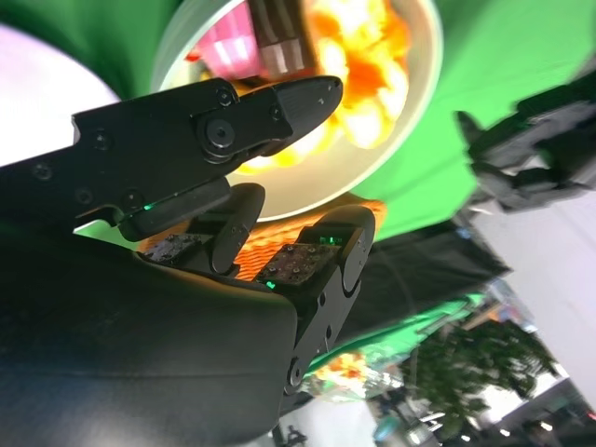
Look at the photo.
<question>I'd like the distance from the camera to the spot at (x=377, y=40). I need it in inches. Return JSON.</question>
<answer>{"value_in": 9.7}</answer>
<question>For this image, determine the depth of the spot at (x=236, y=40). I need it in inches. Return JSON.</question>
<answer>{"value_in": 8.2}</answer>
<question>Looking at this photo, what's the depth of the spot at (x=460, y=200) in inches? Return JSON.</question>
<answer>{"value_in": 27.2}</answer>
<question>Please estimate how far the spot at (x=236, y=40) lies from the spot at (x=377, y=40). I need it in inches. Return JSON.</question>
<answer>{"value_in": 3.9}</answer>
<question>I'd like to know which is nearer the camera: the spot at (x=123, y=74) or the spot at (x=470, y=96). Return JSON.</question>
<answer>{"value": "spot at (x=123, y=74)"}</answer>
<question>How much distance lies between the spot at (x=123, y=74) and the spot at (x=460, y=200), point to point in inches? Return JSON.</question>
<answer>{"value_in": 24.2}</answer>
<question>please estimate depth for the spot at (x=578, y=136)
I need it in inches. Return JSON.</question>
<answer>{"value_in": 10.8}</answer>
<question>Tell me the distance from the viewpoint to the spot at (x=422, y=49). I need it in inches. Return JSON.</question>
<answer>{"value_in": 10.2}</answer>
